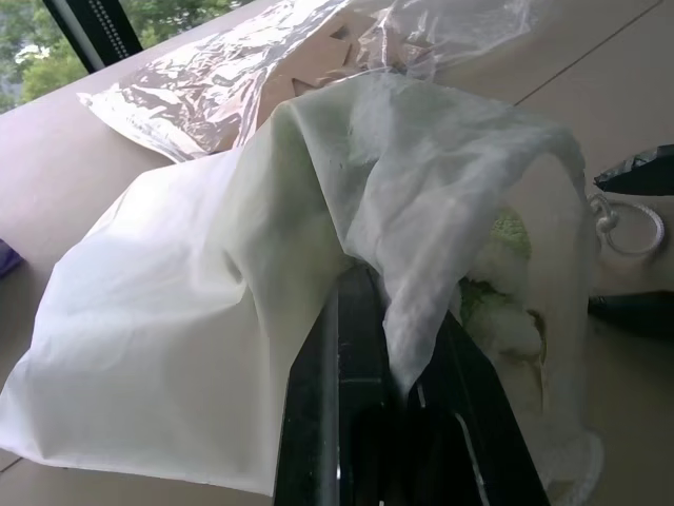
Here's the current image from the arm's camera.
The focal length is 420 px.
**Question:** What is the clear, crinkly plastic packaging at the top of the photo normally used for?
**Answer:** It is normally used to wrap or hold things and keep them clean.

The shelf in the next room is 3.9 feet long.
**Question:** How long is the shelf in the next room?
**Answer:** 3.9 feet

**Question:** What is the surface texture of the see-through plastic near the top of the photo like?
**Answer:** Shiny and crinkled

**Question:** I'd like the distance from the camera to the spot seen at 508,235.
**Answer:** about 97 millimeters

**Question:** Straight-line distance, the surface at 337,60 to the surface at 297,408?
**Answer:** about 298 millimeters

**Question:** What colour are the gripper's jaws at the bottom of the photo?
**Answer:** The gripper's jaws are black.

